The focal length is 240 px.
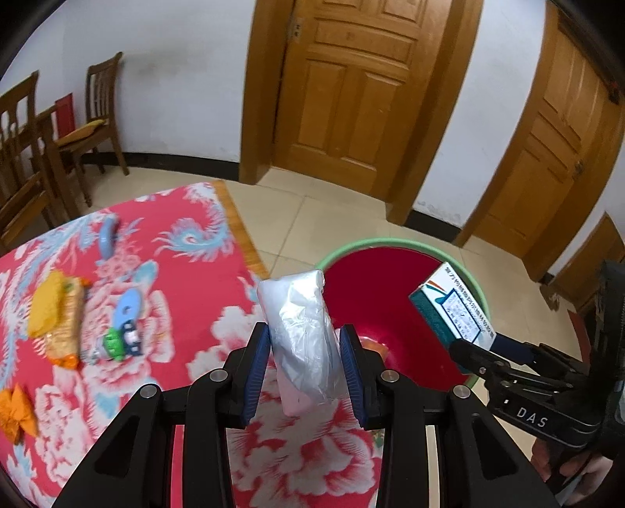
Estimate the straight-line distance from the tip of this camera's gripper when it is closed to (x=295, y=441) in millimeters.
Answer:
89

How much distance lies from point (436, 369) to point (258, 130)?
1274mm

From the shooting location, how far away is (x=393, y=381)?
0.236 feet

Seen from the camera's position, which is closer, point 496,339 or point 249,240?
point 496,339

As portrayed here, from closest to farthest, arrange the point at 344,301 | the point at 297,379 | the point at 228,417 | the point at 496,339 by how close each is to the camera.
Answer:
the point at 228,417
the point at 297,379
the point at 496,339
the point at 344,301

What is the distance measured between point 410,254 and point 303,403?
290mm

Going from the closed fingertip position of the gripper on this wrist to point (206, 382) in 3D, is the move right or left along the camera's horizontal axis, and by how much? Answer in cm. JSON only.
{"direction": "left", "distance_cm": 3.4}

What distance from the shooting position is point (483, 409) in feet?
0.170

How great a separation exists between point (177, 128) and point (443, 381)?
64.77 inches

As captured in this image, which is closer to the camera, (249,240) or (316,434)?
(316,434)

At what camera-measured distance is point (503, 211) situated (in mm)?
1212

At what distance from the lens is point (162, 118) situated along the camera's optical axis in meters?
1.082

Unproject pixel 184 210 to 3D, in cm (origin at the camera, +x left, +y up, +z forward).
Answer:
(16.0, 7.4, 28.1)

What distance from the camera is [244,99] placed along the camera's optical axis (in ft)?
3.139

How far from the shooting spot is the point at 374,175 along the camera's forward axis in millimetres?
1349

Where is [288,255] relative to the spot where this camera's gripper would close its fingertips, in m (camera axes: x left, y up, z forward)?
(0.076, 0.085, 0.890)

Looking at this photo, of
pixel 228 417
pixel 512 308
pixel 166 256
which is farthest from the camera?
pixel 512 308

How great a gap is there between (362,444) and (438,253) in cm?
27.1

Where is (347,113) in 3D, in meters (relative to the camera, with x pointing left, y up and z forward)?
(-0.224, 0.860, 1.133)

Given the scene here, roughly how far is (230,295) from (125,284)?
0.381 ft

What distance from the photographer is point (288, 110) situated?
1202mm

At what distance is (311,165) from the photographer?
1.426m

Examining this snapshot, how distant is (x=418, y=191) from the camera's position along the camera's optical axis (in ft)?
3.673

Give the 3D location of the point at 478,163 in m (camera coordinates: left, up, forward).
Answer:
(-0.869, 0.527, 0.910)

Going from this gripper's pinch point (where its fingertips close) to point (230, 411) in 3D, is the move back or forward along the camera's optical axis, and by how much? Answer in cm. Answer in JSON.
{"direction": "back", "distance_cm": 6.7}

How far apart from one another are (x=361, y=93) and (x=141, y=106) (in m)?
1.355

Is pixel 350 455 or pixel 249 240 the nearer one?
pixel 350 455
